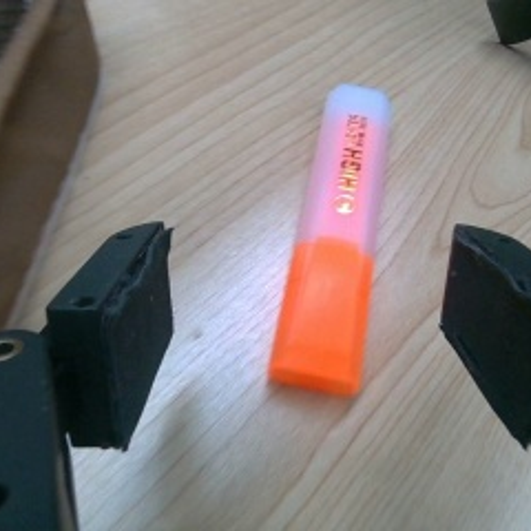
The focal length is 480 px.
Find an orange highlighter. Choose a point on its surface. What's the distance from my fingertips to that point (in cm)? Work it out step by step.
Where the fingertips would meet: at (300, 244), depth ≈ 10.8 cm
Orange highlighter: at (315, 361), depth ≈ 12.2 cm
Forward = object depth − fingertip depth = 12.2 − 10.8 = 1.4 cm
Right of the fingertips ≈ 0.5 cm
Down from the fingertips ≈ 2.9 cm
Distance = √(forward² + right² + down²) = √(1.4² + 0.5² + 2.9²) = 3.3 cm
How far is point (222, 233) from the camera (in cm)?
15.8
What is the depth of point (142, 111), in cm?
18.7
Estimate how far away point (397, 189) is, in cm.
17.7
